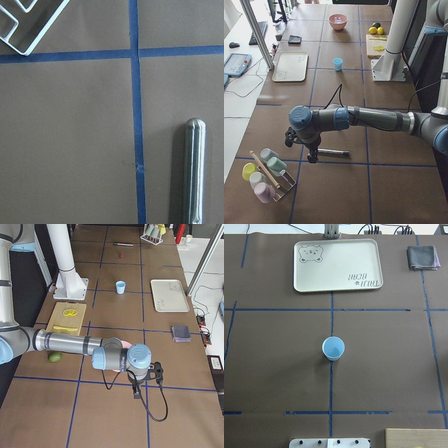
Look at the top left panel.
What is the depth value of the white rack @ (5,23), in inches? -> It's about 13.7 in away.
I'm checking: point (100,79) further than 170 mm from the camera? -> yes
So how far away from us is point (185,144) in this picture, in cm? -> That's 35.7 cm.
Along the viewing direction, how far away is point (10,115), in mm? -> Close to 356 mm.
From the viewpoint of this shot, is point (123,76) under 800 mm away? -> yes
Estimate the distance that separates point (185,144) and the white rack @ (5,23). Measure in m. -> Straight line: 0.242 m.
